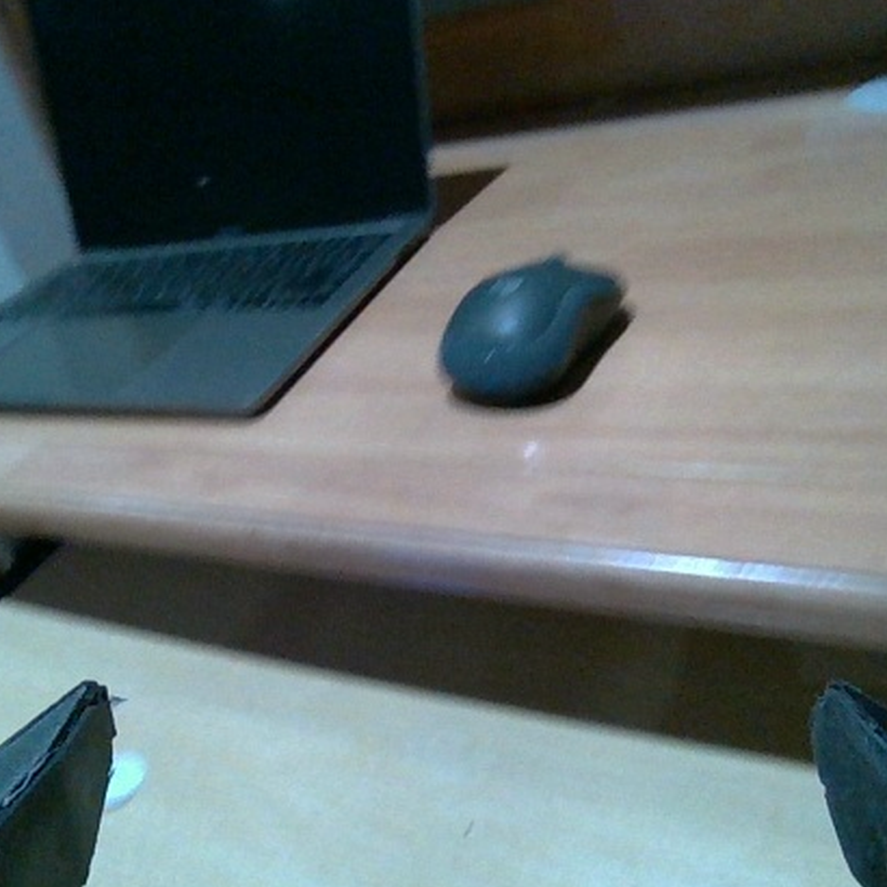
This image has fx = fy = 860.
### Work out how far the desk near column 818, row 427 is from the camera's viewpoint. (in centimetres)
Its depth is about 26.5 centimetres.

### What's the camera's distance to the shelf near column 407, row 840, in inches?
10.8 inches or so.

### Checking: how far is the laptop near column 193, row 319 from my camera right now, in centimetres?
Approximately 44.5 centimetres.

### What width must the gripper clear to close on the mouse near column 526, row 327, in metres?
Maybe 0.046 metres.

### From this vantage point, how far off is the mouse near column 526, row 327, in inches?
12.0 inches from the camera.

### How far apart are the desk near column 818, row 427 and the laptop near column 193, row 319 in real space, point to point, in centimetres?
About 30.4 centimetres, straight-line.

